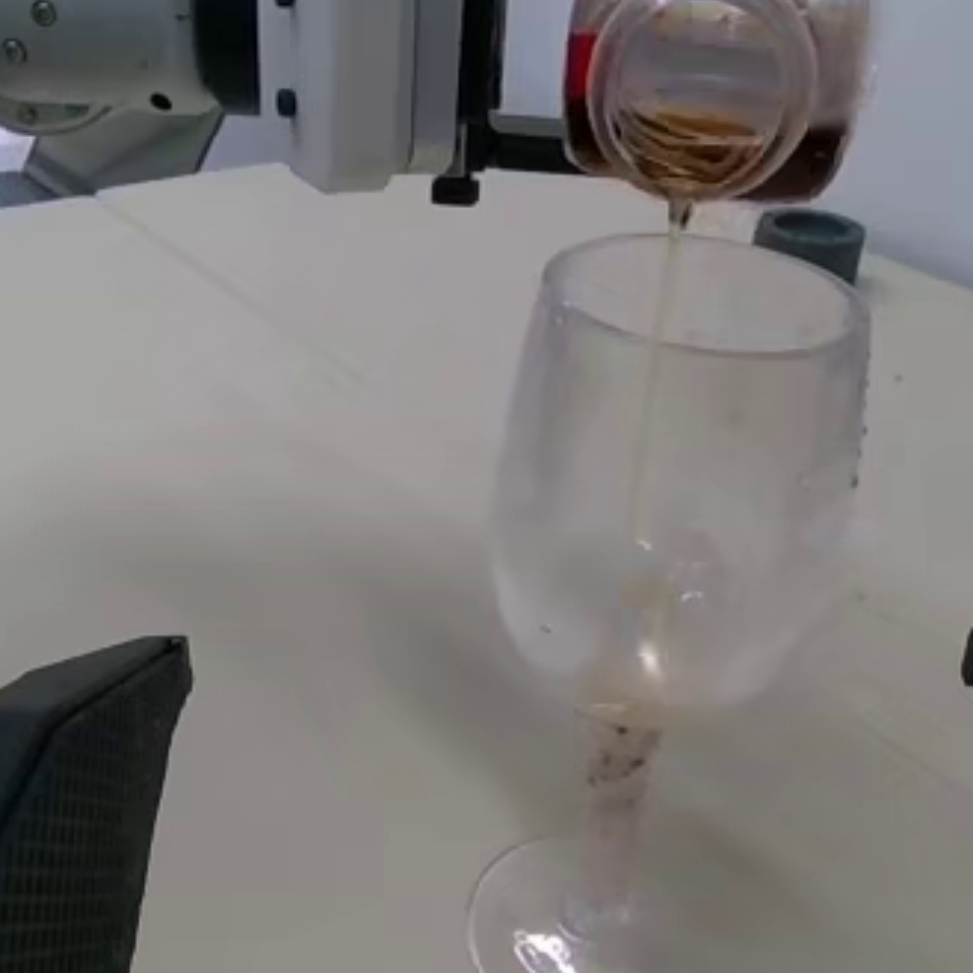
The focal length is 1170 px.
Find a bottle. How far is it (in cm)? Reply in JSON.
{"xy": [720, 60], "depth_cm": 21.7}
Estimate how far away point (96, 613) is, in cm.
40.8
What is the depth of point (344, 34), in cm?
22.5
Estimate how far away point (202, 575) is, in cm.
43.0
